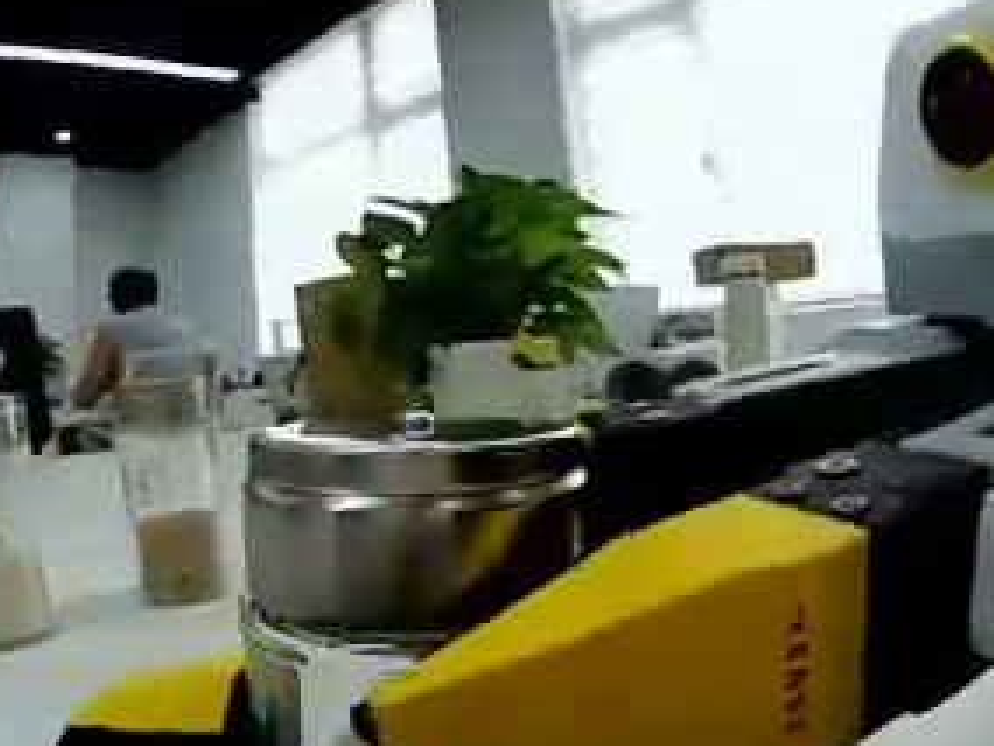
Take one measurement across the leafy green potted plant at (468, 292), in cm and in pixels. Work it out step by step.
Physical span ≈ 32.1 cm
Edge pixels: (353, 287), (590, 299)
Span in the image = √((590 − 353)² + (299 − 287)²) = 237 px
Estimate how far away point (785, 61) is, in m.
2.096
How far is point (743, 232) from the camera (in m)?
2.266
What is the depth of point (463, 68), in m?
3.041
